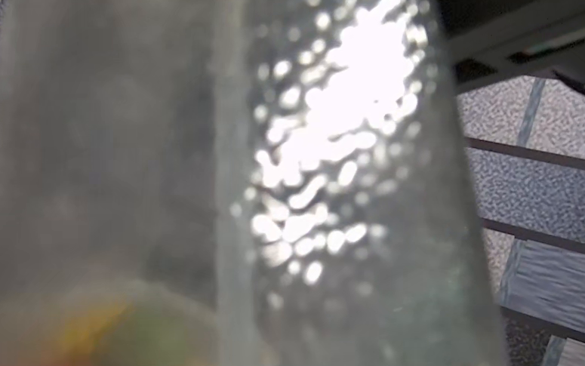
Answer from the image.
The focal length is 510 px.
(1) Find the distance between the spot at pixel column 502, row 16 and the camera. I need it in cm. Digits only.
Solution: 10.5
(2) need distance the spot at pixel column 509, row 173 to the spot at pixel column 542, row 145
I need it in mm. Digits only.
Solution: 42
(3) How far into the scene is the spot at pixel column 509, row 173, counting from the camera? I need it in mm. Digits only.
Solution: 641
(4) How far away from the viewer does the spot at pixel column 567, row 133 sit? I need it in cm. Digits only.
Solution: 61.8
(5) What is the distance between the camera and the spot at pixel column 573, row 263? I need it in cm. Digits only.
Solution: 61.7
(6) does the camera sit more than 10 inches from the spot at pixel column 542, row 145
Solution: Yep.
